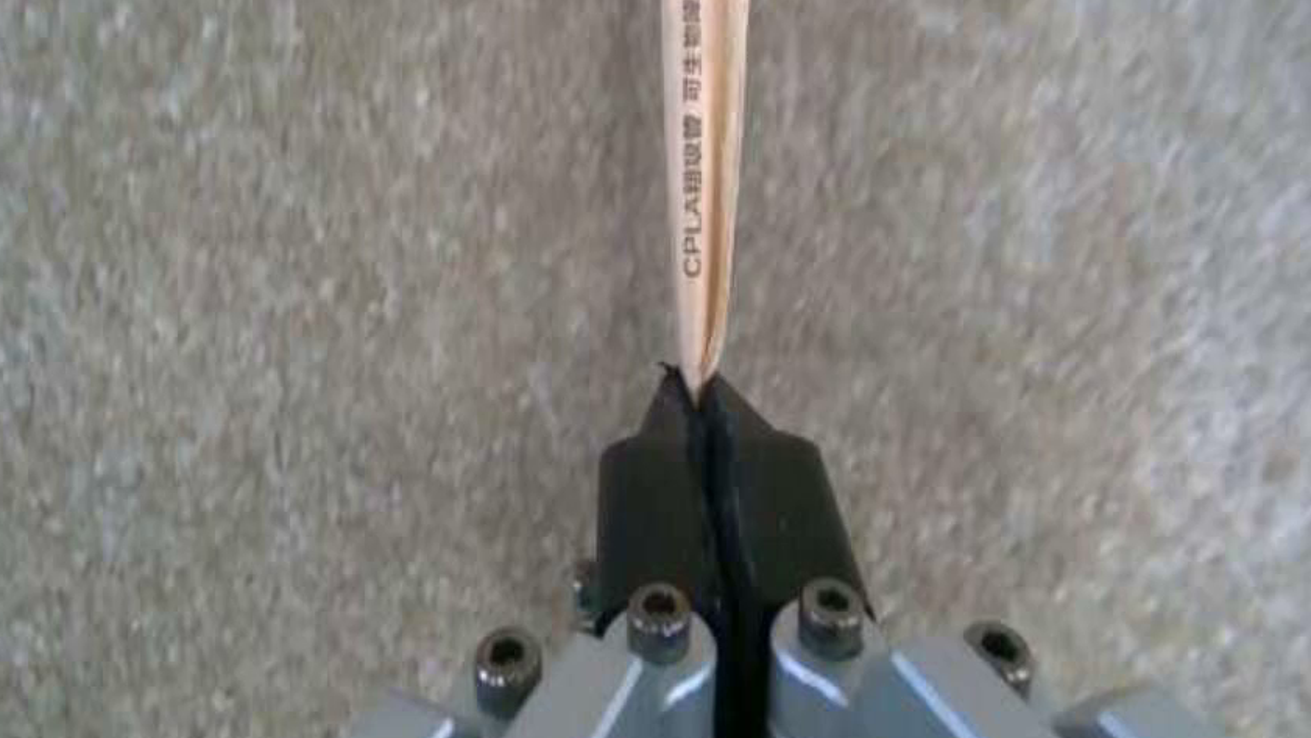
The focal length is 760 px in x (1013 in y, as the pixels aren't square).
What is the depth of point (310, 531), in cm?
13.7
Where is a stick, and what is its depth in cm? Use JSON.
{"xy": [703, 95], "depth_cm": 12.5}
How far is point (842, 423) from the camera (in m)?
0.143
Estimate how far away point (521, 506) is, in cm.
14.0
